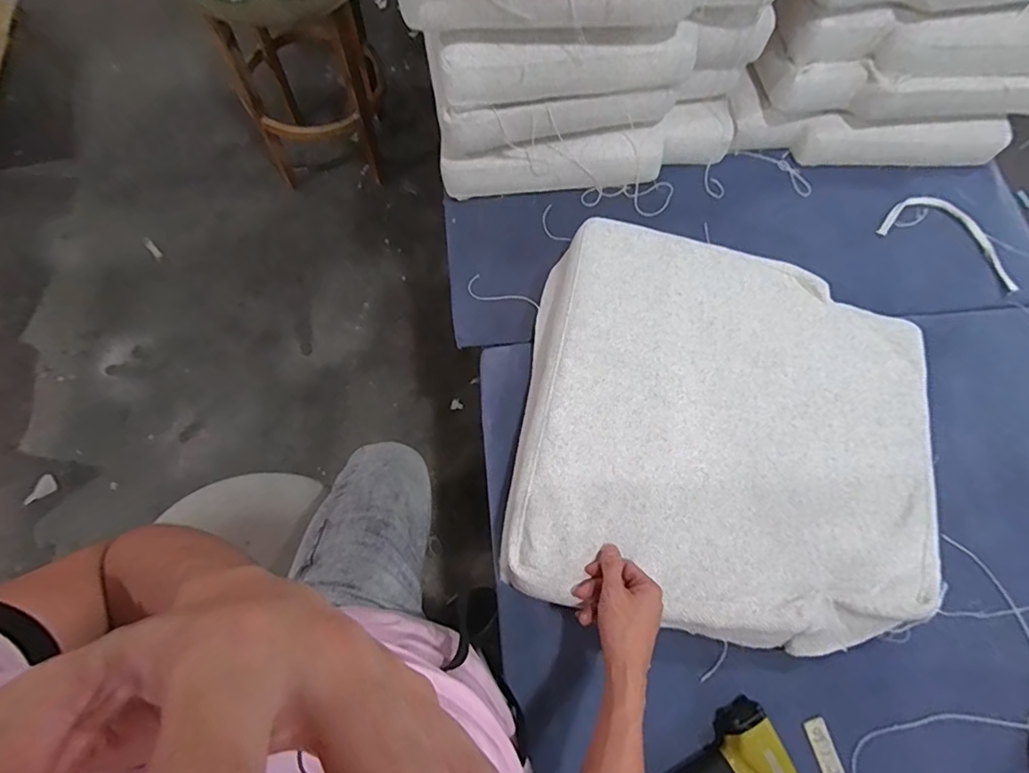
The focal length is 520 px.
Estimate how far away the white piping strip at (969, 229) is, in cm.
90.1
